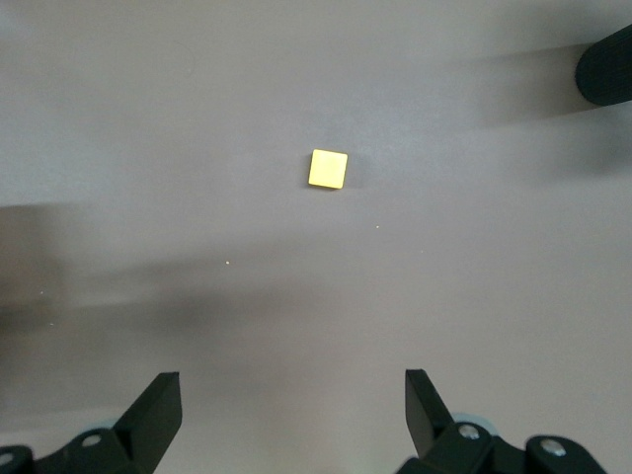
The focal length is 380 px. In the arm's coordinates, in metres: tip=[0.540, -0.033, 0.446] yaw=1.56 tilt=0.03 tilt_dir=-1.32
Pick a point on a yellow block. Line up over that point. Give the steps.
Yellow block: pixel (328, 168)
Going straight down, the gripper lands at: (316, 241)
Offset right in the picture ≈ 0.020 m
Offset up in the picture ≈ 0.111 m
Picture right, in the arm's axes = (cos(yaw), sin(yaw)) = (cos(1.56), sin(1.56)) = (0.011, 1.000)
Picture up, in the arm's axes = (-sin(yaw), cos(yaw)) = (-1.000, 0.011)
Move = offset right × picture right + offset up × picture up = 0.020 × (0.011, 1.000) + 0.111 × (-1.000, 0.011) = (-0.111, 0.021) m
New position = tip + move = (0.540, -0.033) + (-0.111, 0.021) = (0.429, -0.012) m
Length of the move = √((-0.111)² + 0.021²) = 0.113 m
Lined up already (within 0.02 m)? 0.113 ≥ 0.02, so no
